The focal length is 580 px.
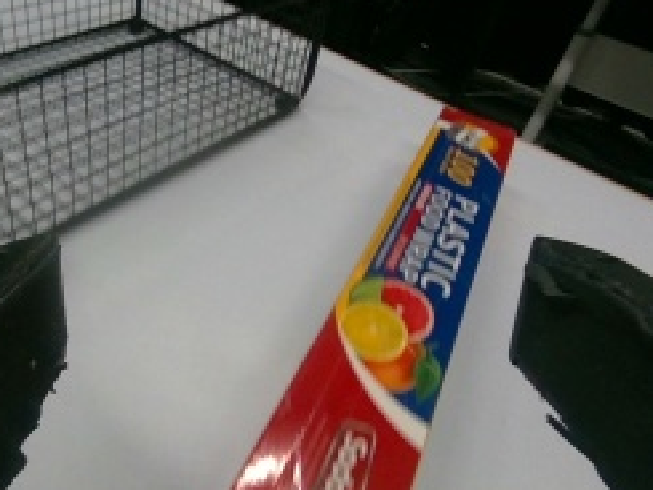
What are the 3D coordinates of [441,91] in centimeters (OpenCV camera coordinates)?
(35.1, -48.3, 190.1)

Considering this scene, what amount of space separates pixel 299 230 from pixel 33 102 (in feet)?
0.739

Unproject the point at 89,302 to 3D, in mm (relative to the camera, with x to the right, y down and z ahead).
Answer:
(-123, 30, 287)

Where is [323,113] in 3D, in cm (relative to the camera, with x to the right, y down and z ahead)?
(-0.4, -11.1, 49.4)

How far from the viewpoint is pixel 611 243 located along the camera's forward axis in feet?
1.457

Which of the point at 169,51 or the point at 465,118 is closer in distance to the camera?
the point at 465,118

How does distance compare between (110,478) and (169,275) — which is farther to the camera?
(169,275)

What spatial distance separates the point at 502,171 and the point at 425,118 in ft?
0.525

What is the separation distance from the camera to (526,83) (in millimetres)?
1902

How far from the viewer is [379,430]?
0.709 ft

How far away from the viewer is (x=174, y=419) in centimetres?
25.3

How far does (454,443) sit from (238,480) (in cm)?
13.1

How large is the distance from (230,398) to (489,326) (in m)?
0.161

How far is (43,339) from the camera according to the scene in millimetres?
77

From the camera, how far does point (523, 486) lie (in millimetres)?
278

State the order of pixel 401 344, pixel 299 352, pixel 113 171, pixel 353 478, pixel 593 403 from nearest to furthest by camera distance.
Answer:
1. pixel 593 403
2. pixel 353 478
3. pixel 401 344
4. pixel 299 352
5. pixel 113 171

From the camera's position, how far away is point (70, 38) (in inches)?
19.27

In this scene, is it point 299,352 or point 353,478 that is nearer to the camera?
point 353,478

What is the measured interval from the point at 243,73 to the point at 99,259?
0.260m

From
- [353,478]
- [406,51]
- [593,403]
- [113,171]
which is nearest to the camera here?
[593,403]

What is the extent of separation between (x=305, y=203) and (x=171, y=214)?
9.1 cm

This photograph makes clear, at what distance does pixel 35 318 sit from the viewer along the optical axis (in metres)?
0.074

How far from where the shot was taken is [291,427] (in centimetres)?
20.8
